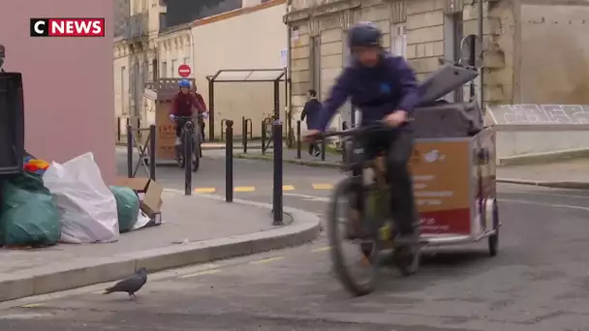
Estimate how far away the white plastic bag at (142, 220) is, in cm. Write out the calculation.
Edges: (141, 209), (134, 229)
Actual size ≈ 21.0 cm
Size in pixels = √((141 − 134)² + (229 − 209)²) = 21 px
Focal length ≈ 1140 px
Distance from the camera = focal length × actual size ÷ size in pixels = 1140 × 21.0 ÷ 21 = 1140.0 cm
